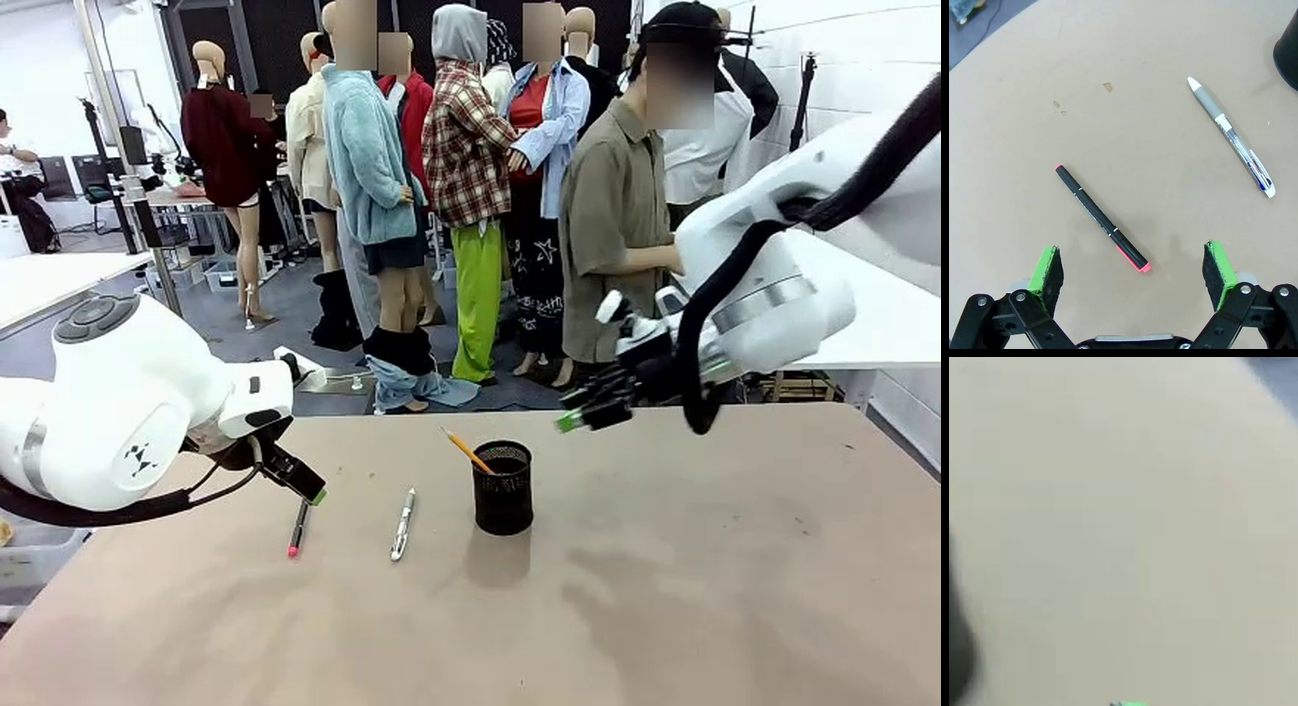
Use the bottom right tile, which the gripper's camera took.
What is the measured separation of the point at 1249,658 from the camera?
0.321m

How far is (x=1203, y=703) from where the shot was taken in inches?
12.00

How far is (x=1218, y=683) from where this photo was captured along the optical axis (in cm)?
31.2

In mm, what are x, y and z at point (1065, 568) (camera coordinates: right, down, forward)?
(-32, 20, 344)

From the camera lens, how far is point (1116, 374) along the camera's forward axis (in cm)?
44.5

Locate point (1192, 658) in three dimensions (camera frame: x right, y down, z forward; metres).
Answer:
(0.037, 0.065, 0.319)

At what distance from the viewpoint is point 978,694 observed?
296 mm

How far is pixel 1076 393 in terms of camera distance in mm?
431

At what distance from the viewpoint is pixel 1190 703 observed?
0.304 m

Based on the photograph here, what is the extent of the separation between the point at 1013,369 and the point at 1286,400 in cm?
144.1

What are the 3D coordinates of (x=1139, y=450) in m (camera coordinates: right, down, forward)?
(0.011, -0.053, 0.402)

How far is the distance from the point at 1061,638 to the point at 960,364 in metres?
0.238

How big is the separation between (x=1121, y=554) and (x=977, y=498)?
0.095 meters

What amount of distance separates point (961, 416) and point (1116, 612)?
181 mm

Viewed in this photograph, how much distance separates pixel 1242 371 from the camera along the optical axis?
0.460 meters

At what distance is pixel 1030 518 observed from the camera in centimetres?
36.2
